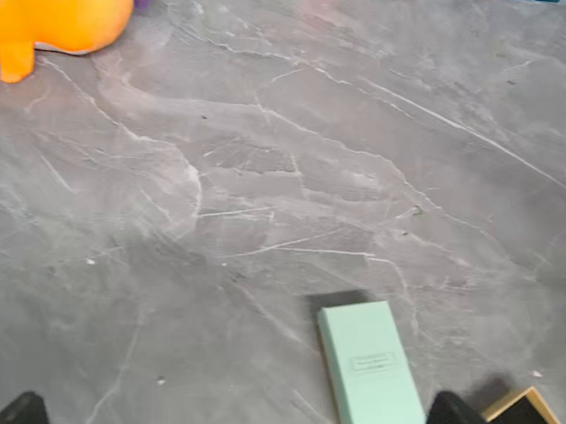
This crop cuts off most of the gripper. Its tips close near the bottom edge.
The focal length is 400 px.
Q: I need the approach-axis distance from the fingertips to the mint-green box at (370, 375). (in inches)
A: 4.8
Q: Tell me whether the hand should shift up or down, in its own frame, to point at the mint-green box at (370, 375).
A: down
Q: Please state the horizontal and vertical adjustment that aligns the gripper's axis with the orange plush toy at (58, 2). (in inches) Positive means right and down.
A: -6.8, -2.6
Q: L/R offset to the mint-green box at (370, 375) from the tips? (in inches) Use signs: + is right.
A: 3.3
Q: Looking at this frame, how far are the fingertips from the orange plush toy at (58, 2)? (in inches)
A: 15.2
